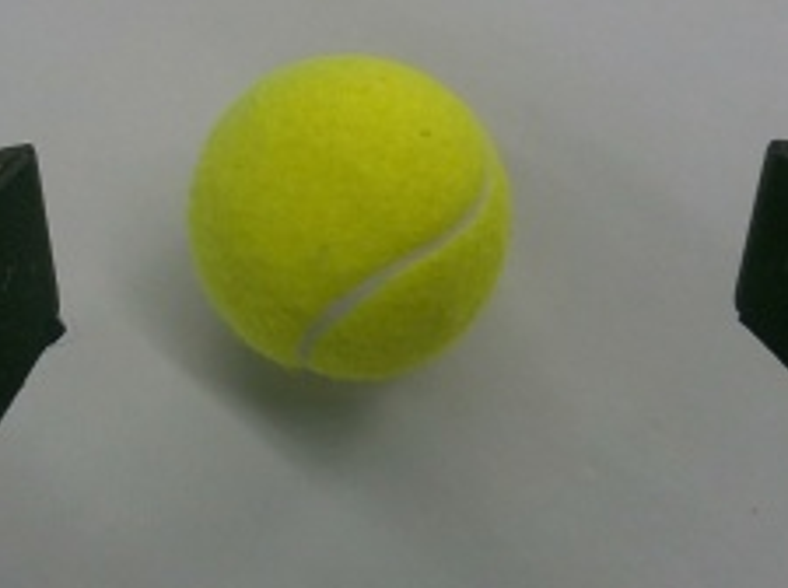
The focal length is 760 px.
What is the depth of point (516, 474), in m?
0.172
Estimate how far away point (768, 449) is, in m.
0.180
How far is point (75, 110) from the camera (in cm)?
20.7
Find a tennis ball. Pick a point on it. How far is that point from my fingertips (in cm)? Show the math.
Where the fingertips would meet: pixel (401, 250), depth ≈ 11.2 cm
Tennis ball: pixel (351, 208), depth ≈ 13.3 cm
Ahead = object depth - fingertip depth = 13.3 - 11.2 = 2.1 cm
Right of the fingertips ≈ -0.7 cm
Down from the fingertips ≈ -0.6 cm
Total distance = √(ahead² + right² + down²) = √(2.1² + (-0.7)² + (-0.6)²) = 2.3 cm
